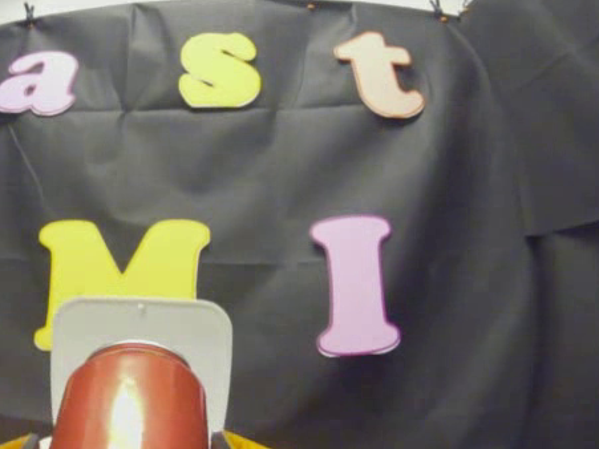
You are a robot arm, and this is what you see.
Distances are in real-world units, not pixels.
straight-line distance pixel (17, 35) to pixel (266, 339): 113.3 cm
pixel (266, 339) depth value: 77.1 cm
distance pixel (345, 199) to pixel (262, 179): 18.0 cm
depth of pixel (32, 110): 83.3 cm
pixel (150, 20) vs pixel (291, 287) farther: pixel (150, 20)
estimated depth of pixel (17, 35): 91.2 cm
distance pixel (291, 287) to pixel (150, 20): 85.3 cm
